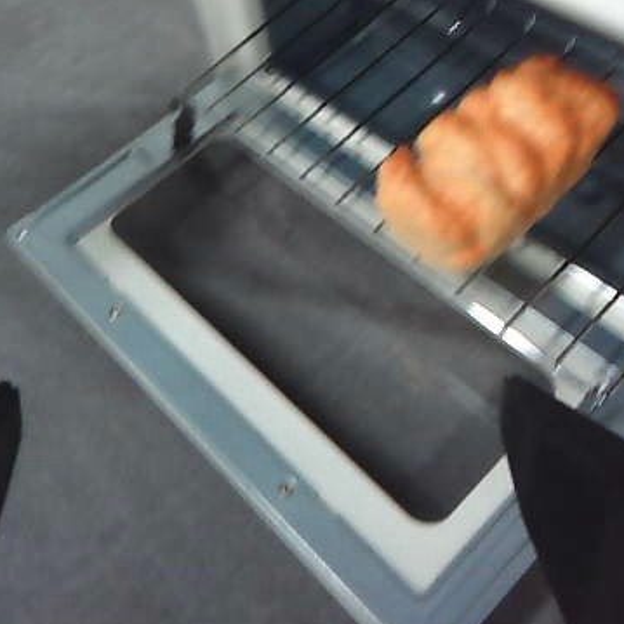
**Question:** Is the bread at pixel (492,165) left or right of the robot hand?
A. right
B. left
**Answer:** A

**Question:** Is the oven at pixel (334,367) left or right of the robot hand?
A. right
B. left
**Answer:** A

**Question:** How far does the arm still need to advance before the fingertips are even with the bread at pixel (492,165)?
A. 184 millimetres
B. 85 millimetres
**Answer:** A

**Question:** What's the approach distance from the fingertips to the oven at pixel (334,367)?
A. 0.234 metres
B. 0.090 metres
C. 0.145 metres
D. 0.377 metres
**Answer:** A

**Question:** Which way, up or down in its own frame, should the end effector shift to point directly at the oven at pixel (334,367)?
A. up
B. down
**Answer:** B

